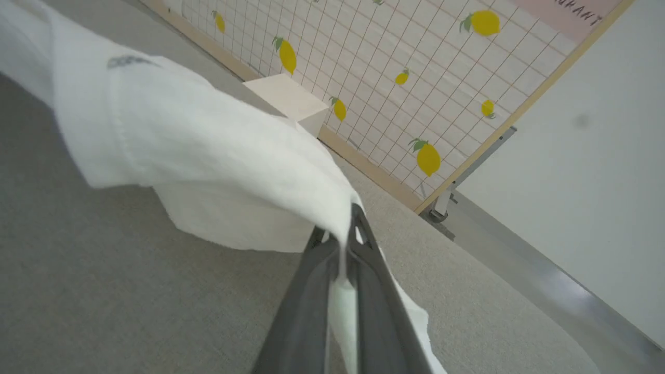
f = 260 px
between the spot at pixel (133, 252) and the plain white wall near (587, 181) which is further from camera plain white wall near (587, 181)
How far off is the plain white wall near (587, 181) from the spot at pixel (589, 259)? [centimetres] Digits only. 30.6
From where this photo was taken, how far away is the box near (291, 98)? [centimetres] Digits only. 85.3
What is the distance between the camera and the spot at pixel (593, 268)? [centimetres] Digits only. 83.9
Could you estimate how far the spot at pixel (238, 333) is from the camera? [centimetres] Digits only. 17.8
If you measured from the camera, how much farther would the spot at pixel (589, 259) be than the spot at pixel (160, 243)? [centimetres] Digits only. 64.1
